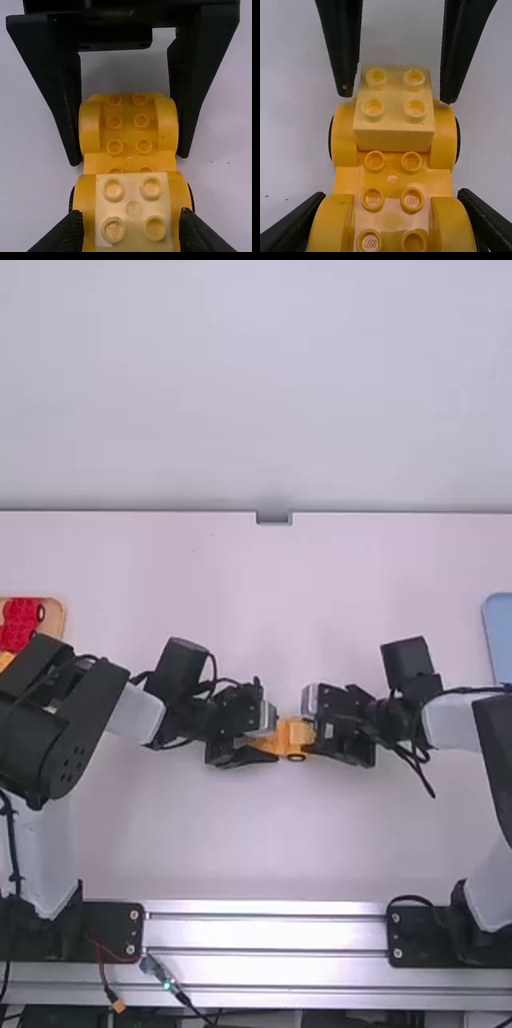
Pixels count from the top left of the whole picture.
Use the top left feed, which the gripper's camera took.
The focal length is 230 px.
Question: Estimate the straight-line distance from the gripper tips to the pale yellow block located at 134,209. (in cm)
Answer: About 0.6 centimeters.

